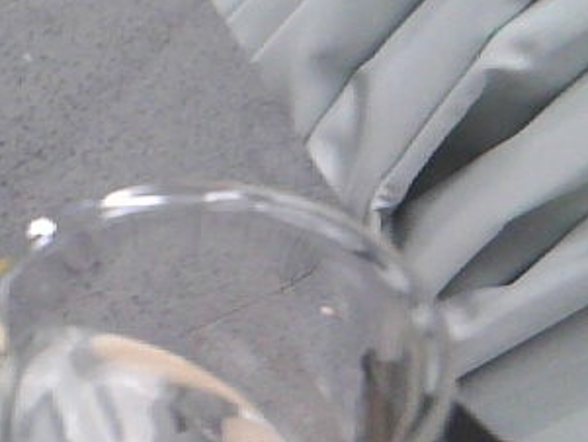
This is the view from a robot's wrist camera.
Query: Of the spot at pixel <473, 135> and the spot at pixel <338, 317>, which is a longer way from the camera?
Result: spot at pixel <473, 135>
Query: Give the depth of the spot at pixel <110, 38> relative to the camera. Measure in millimeters.
Result: 505
Query: Is the spot at pixel <135, 251> less than 64mm out from the lens? Return a boolean.
Result: false
